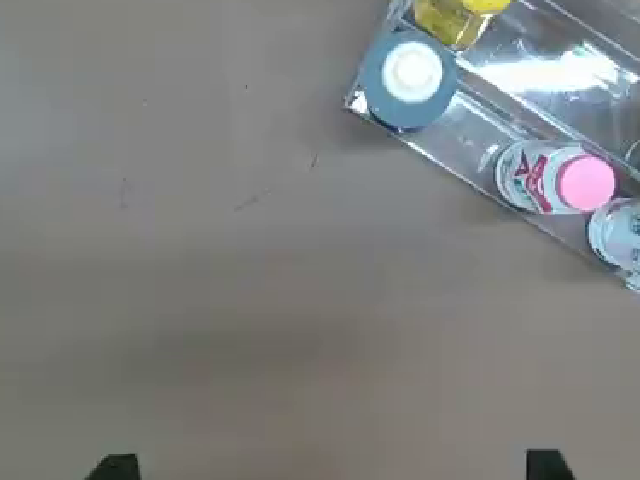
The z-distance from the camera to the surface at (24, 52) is 0.671 m.
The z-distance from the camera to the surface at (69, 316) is 0.706 m.
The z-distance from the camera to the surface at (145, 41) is 0.659 m.
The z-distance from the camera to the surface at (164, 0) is 0.652 m.
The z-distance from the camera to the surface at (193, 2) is 0.650 m.
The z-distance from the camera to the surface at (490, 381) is 0.678 m.
